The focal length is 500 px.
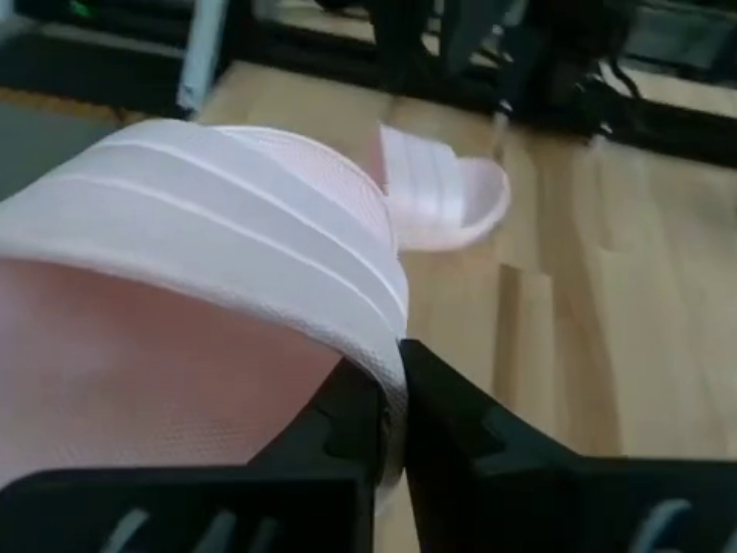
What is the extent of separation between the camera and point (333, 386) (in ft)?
0.27

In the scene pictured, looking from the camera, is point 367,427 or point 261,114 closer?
point 367,427

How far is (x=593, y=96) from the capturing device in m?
0.54

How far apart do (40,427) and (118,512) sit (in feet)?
0.33

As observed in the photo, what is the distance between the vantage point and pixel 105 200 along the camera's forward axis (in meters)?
0.09

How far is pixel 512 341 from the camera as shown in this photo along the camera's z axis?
0.37 m

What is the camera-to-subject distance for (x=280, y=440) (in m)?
0.06

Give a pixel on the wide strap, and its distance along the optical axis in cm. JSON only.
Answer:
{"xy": [228, 217], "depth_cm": 9.3}

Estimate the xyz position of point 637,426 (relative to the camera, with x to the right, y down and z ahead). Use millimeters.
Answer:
(180, 100, 340)

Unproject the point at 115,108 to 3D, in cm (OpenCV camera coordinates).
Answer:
(-25.5, -17.0, 48.7)

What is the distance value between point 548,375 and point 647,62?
8.994ft

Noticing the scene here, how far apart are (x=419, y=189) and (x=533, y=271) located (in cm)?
11.9

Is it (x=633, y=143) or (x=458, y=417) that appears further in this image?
(x=633, y=143)

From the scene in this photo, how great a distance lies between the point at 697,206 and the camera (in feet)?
1.65

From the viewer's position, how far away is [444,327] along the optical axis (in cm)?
36.9

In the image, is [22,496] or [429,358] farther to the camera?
[429,358]

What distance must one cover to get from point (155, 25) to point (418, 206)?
427 millimetres

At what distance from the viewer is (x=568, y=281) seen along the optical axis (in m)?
0.42
